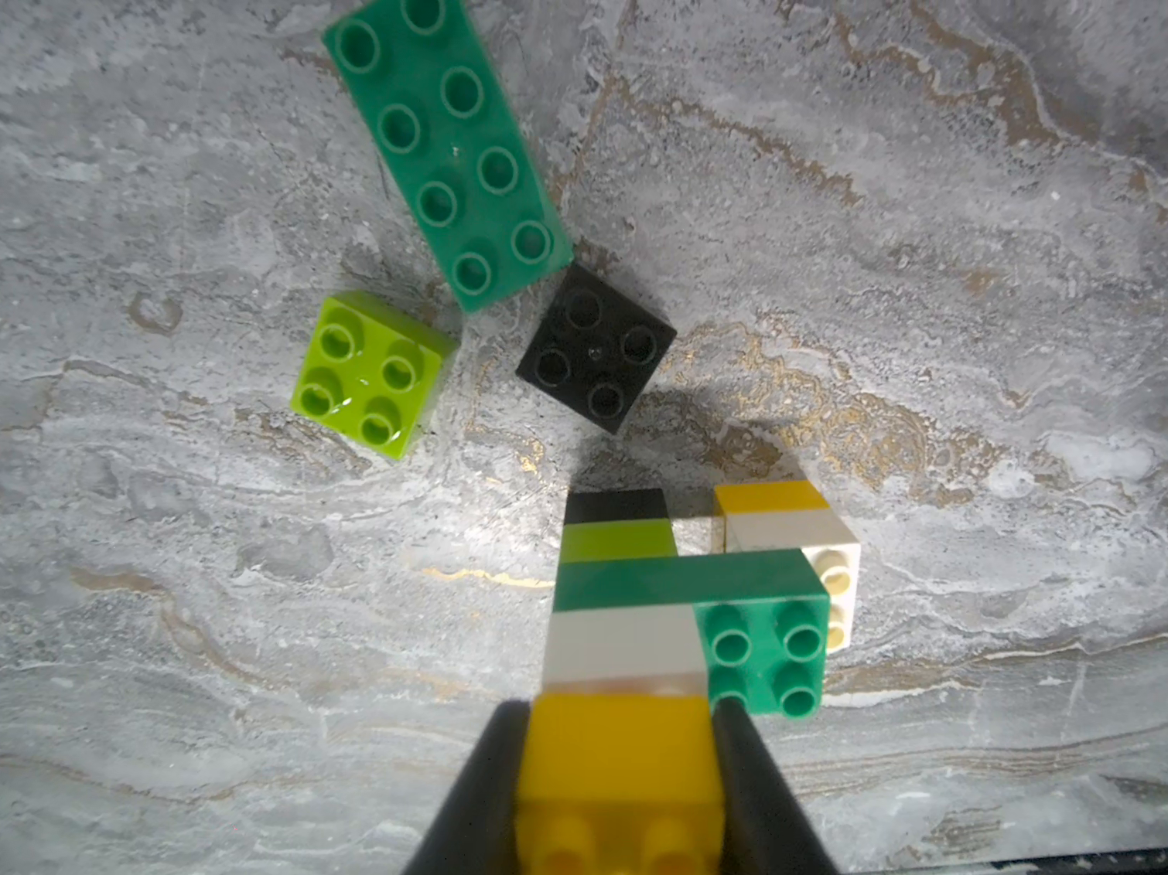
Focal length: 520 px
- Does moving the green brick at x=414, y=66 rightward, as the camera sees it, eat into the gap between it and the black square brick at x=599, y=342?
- Yes.
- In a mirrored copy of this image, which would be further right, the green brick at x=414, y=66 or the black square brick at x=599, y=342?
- The green brick.
